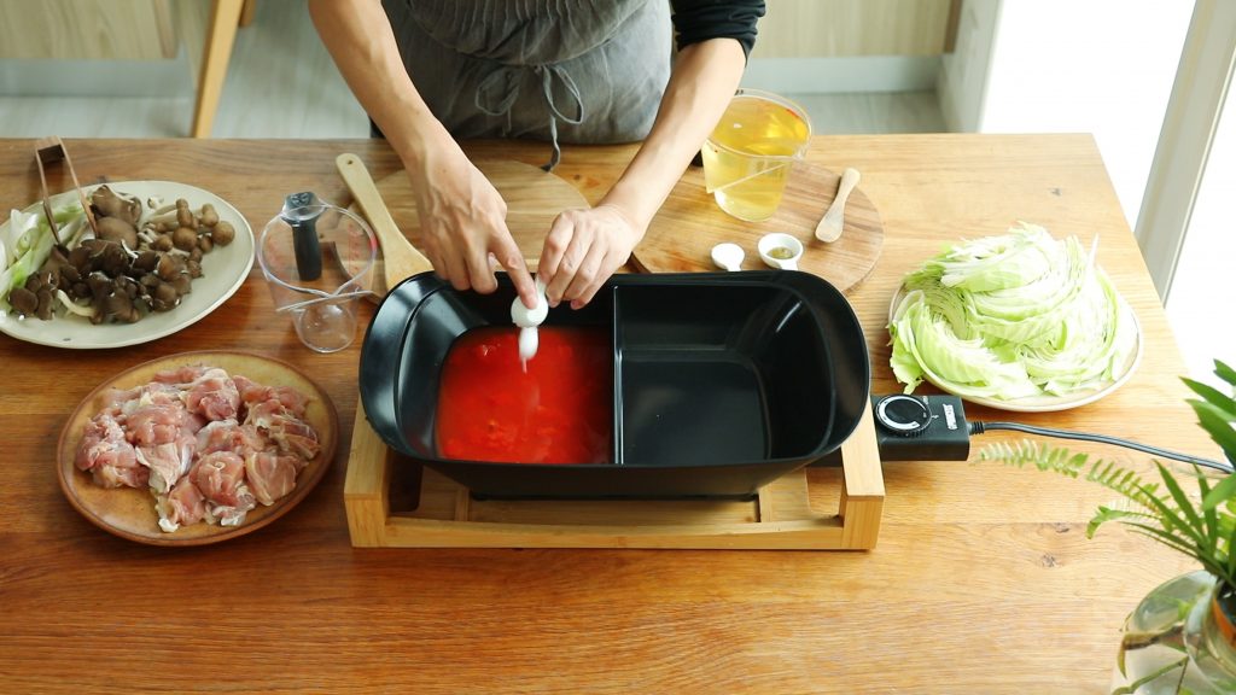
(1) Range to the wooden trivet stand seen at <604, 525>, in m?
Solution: Estimated at 1.369 meters.
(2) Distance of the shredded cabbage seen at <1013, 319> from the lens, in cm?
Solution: The shredded cabbage seen at <1013, 319> sits about 147.7 centimeters away.
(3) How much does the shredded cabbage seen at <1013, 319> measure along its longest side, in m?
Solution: Looks like 0.202 meters.
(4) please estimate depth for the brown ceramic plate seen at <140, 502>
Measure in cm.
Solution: Its depth is about 136.5 centimeters.
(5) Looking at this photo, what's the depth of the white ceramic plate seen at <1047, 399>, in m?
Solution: Estimated at 1.456 meters.
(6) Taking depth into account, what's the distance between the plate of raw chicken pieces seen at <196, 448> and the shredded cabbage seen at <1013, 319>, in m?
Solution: It comes to 0.677 meters.
